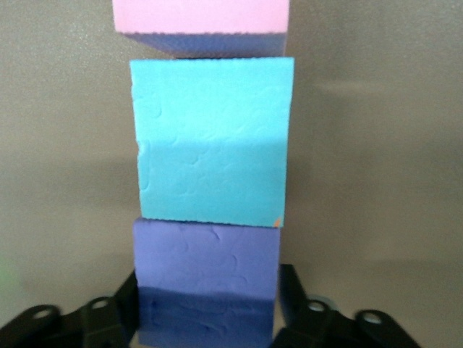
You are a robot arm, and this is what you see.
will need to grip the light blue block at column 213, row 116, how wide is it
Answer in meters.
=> 0.055 m.
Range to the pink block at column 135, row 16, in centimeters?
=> 9.0 cm.
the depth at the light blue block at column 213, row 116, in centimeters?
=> 9.9 cm.
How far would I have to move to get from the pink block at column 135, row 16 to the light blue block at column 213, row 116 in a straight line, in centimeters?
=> 4.0 cm.
